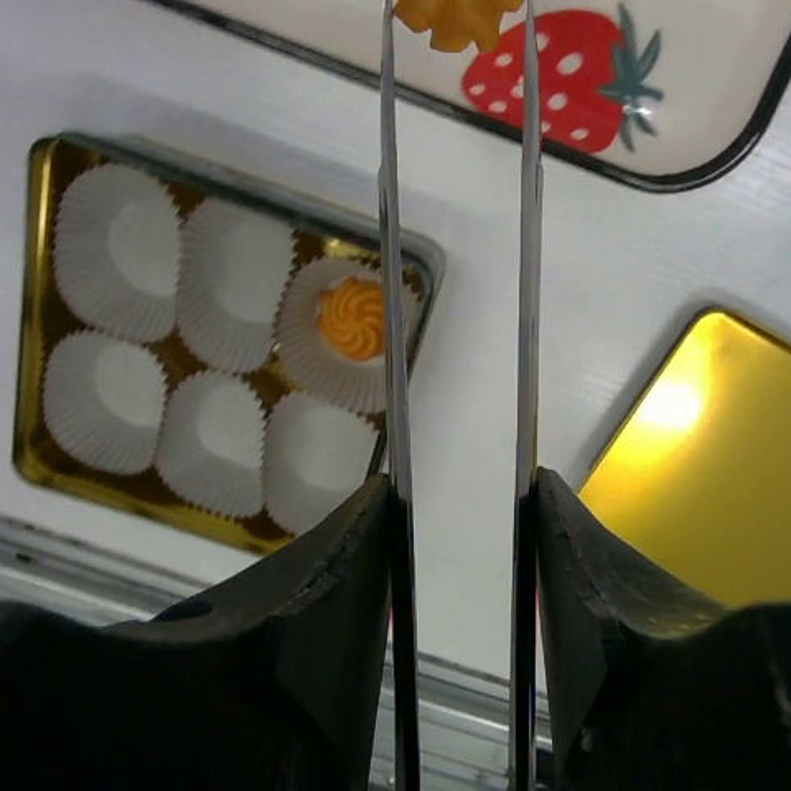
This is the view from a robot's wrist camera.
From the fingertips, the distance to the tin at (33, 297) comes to 254 millimetres.
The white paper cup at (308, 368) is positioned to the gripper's left.
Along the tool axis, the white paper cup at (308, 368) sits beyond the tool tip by 136 millimetres.
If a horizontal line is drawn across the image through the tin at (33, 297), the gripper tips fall below it.
